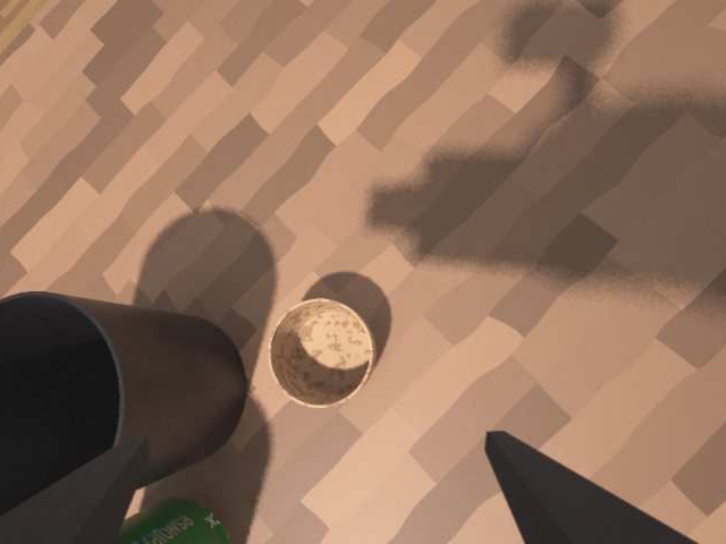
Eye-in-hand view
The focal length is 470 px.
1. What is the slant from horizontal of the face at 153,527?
90 deg
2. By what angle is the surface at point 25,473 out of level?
90 deg
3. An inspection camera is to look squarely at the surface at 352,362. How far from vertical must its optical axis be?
0 deg
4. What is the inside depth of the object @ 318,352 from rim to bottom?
29 millimetres
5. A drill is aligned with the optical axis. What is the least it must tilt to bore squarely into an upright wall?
77 deg
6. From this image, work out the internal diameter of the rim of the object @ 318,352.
50 millimetres
